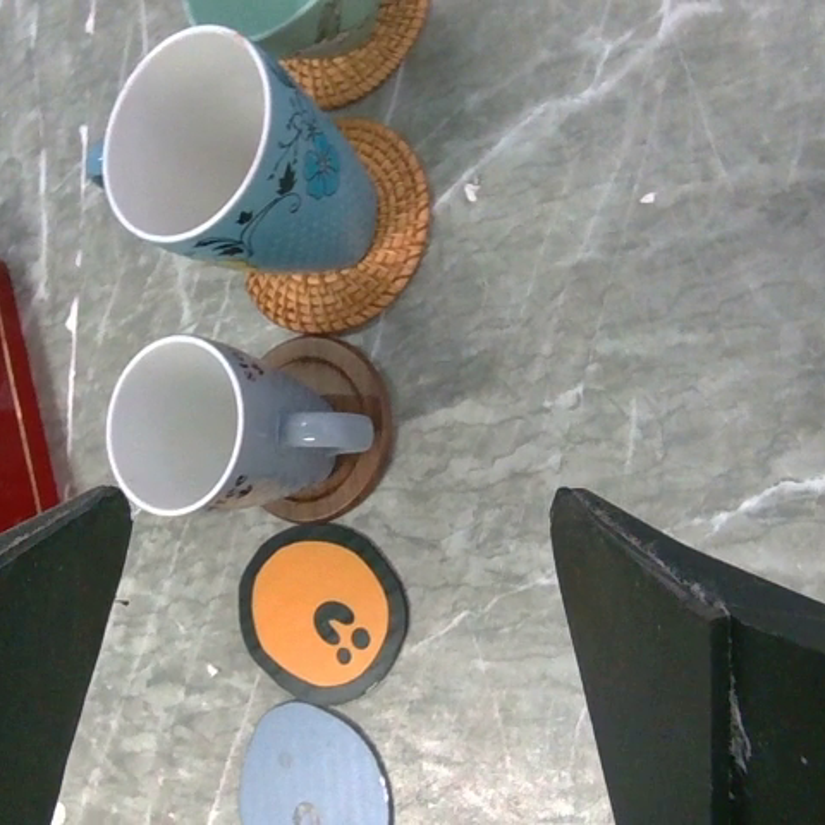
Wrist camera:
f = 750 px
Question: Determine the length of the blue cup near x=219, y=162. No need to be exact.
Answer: Roughly 5 inches

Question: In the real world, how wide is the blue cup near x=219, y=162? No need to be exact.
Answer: Roughly 3 inches

